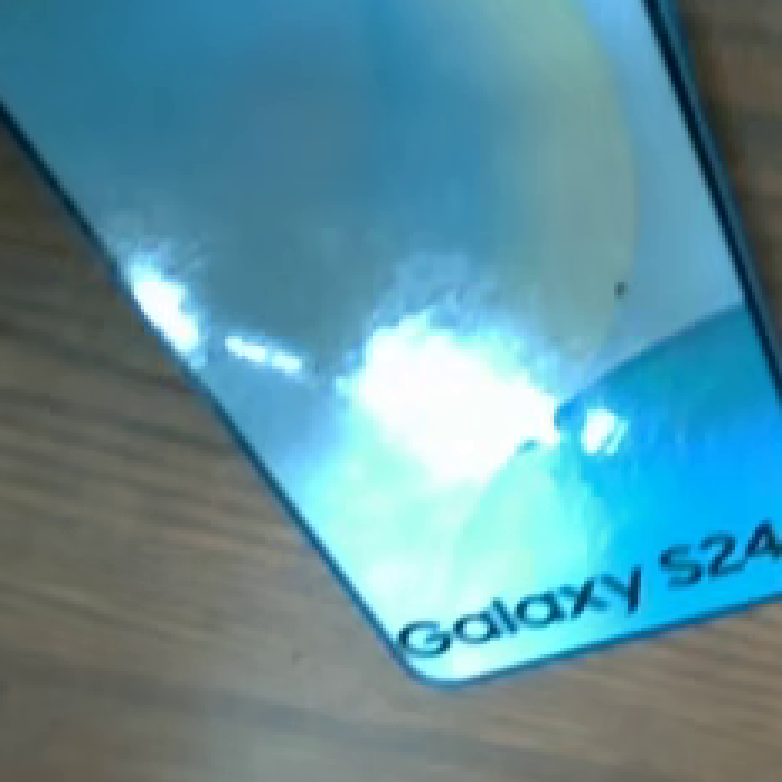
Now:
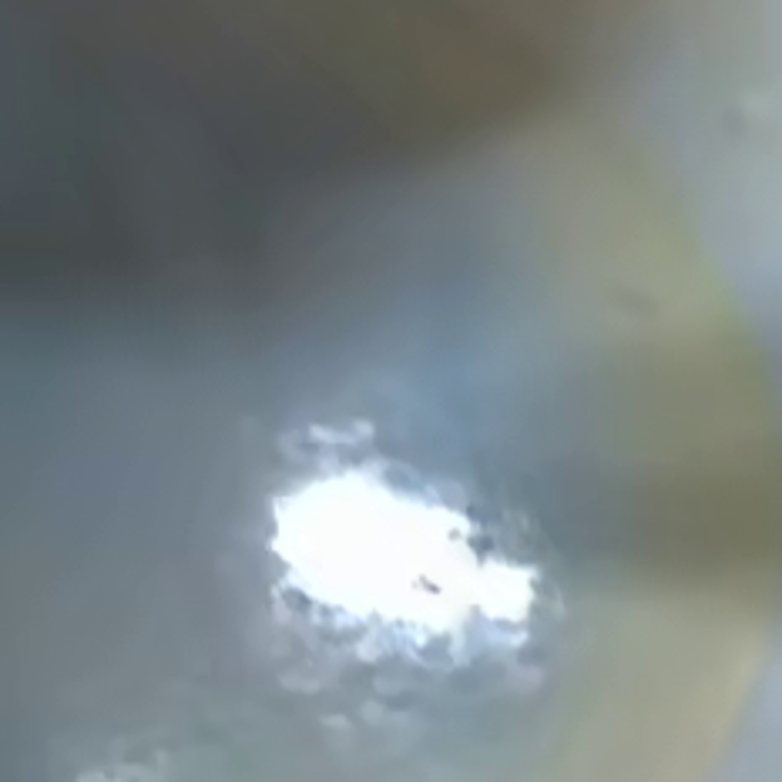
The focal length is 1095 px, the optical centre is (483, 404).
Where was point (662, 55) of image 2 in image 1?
out of view
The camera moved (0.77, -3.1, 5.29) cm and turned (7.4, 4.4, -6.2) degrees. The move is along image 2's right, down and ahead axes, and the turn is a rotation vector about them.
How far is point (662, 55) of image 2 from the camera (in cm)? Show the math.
Same point in image 1: out of view, so can't triangulate
Estimated depth ~ 6.5 cm
